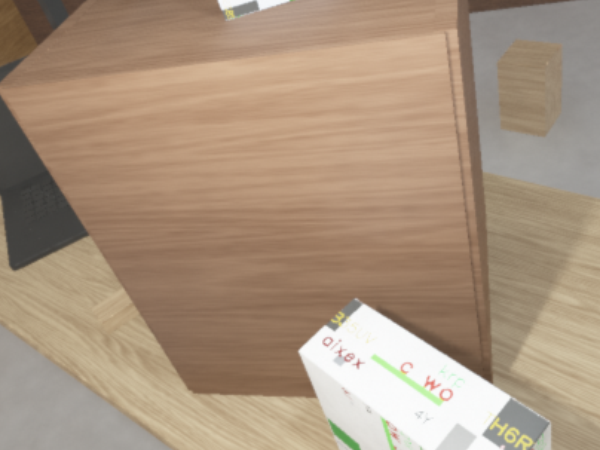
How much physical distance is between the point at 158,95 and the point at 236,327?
0.877 ft

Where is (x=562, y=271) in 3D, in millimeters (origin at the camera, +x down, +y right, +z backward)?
(53, 306, -720)

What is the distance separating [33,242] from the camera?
39.50 inches

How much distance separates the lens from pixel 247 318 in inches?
23.84

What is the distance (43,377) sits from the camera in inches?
75.54

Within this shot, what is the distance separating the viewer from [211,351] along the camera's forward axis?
2.161ft

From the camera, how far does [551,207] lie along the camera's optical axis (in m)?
0.796

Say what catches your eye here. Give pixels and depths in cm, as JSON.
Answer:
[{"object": "box", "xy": [428, 431], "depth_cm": 39.8}]

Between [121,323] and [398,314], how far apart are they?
42.7 centimetres

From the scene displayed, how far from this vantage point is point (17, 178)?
3.710 feet

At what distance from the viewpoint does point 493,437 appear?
0.384 meters

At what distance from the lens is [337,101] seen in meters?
0.410

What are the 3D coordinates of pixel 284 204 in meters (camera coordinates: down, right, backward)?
(-0.017, -0.012, -0.488)
